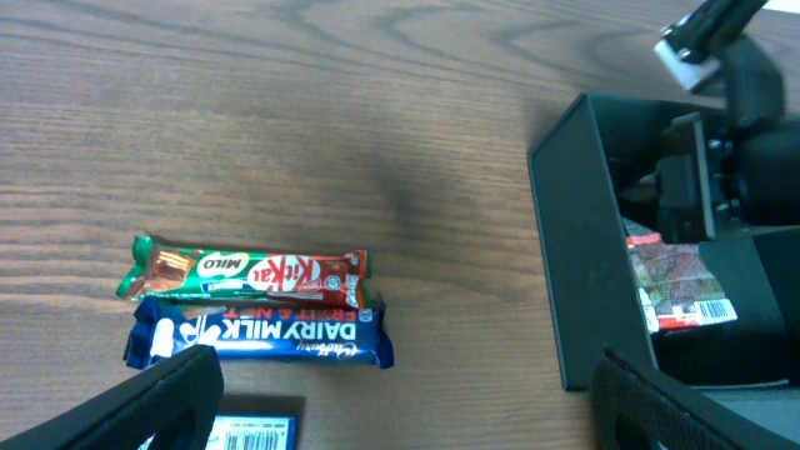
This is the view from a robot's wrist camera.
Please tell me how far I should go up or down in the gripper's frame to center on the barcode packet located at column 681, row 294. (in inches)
Down: 3.6 in

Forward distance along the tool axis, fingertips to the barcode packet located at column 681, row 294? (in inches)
About 6.1 in

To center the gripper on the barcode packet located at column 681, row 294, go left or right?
Right

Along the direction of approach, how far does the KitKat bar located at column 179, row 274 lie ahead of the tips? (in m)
About 0.119 m

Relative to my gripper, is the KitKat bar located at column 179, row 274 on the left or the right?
Left

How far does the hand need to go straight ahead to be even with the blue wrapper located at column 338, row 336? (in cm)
About 10.9 cm

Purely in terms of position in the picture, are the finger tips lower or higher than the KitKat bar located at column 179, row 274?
Lower

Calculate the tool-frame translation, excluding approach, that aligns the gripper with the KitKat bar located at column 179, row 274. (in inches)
Left: 4.9 in; down: 2.0 in

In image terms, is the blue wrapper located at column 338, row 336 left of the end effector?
Yep

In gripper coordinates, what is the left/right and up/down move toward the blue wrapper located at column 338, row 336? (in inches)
Left: 1.4 in; down: 3.4 in

